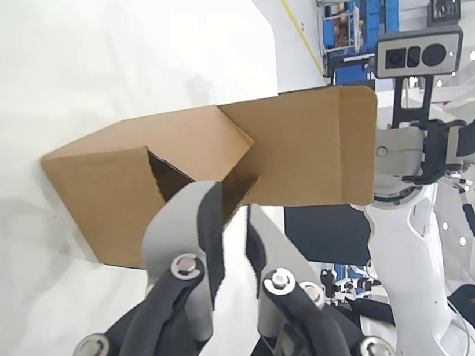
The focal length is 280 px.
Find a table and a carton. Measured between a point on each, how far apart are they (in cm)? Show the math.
Table: pixel (19, 46), depth ~ 14.9 cm
Carton: pixel (117, 189), depth ~ 15.0 cm
Difference in the image plane ~ 10.1 cm
Depth difference = 15.0 - 14.9 = 0.1 cm
Distance = sqrt(difference in the image plane**2 + depth difference**2) = sqrt(10.1**2 + 0.1**2) = 10.1 cm
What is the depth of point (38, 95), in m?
0.159
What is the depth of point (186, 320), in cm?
7.8
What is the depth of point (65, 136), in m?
0.176
